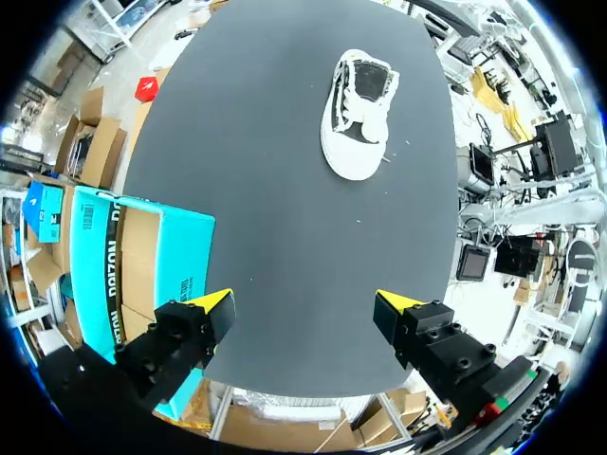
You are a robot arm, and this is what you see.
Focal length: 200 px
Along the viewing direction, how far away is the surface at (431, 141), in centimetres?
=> 32.8 cm.
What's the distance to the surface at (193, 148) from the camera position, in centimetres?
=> 29.6 cm.
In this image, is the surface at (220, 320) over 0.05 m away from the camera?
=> Yes.
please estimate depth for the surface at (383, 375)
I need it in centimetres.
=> 31.8 cm.
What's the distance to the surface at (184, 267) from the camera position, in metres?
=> 0.213 m.
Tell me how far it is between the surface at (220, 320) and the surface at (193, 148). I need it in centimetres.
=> 31.5 cm.
